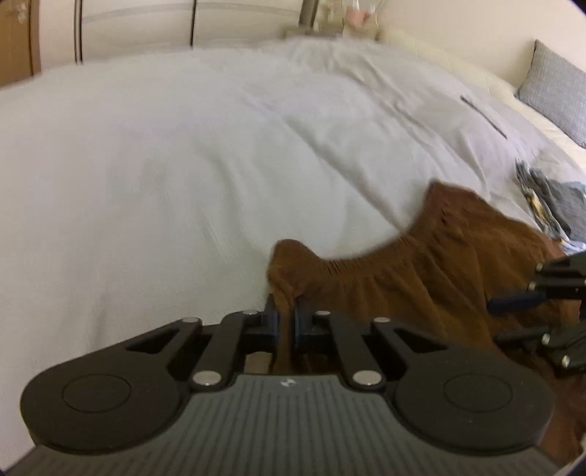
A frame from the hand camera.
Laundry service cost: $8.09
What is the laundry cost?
The laundry service costs $8.09.

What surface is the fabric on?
It is on a broad, plain white surface.

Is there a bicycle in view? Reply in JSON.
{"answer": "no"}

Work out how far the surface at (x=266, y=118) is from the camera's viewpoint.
The range from the camera to the surface at (x=266, y=118) is 36.1 cm.

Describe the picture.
A black gripper is at a piece of dark brown fabric on a white surface, with another dark mechanical part at the right edge and a grey cushion in the background.

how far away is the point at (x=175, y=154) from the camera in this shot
The distance between the lens and the point at (x=175, y=154) is 25.2 cm.

